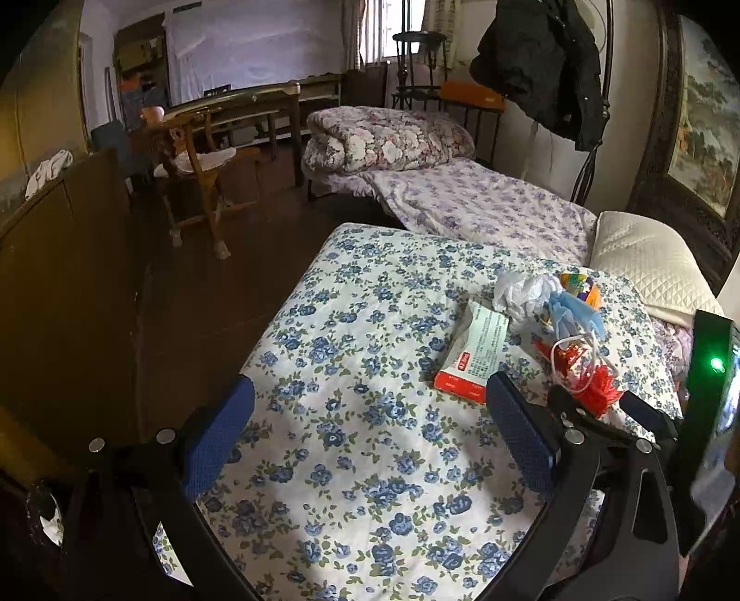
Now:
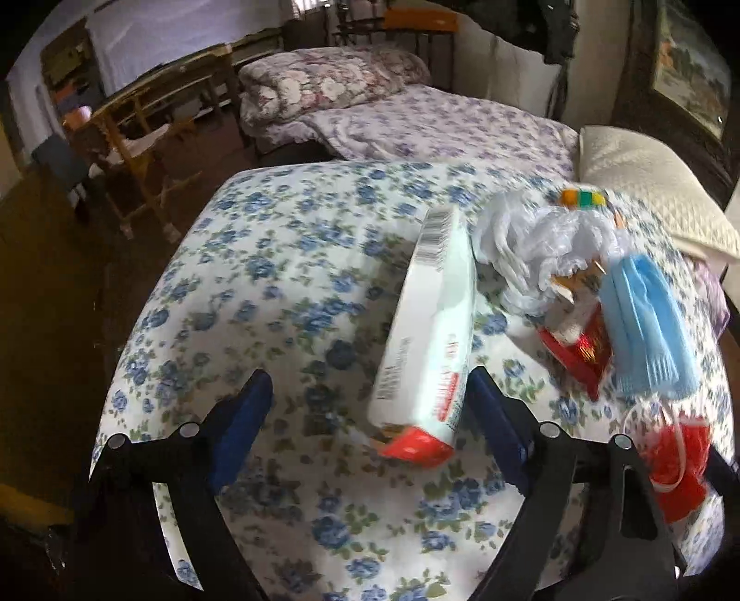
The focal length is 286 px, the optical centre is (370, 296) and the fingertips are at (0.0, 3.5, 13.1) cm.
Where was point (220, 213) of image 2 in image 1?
[344, 251]
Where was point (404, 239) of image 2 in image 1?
[468, 292]
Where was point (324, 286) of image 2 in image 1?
[425, 310]
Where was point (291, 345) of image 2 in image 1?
[409, 336]
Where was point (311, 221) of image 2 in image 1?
[411, 271]
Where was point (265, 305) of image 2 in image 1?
[391, 315]
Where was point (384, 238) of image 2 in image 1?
[457, 289]
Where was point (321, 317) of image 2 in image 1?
[425, 325]
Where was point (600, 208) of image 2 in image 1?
[583, 285]
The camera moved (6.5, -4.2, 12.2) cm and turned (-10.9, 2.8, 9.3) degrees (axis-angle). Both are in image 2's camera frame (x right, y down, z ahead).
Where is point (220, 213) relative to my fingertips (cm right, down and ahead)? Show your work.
Match in image 1: (344, 251)
Lens distortion: too large to triangulate
Depth ≈ 21.3 cm
Right of the camera ≈ -12.9 cm
Down from the camera ≈ -7.1 cm
Offset = (right, down, depth) - fingertips = (-12.9, -7.1, 21.3) - (0.0, 3.5, 13.1) = (-12.9, -10.6, 8.2) cm
Would the fingertips close on that exact spot? no
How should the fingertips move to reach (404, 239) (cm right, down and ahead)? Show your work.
Match in image 1: (468, 292)
Lens distortion: too large to triangulate
Depth ≈ 18.0 cm
Right of the camera = (x - centre x) · depth / focal length = (404 - 370) · 18.0 / 286 = 2.1 cm
Down from the camera = (y - centre y) · depth / focal length = (239 - 296) · 18.0 / 286 = -3.6 cm
Offset = (right, down, depth) - fingertips = (2.1, -3.6, 18.0) - (0.0, 3.5, 13.1) = (2.1, -7.1, 4.9) cm
Would the fingertips close on that exact spot? no
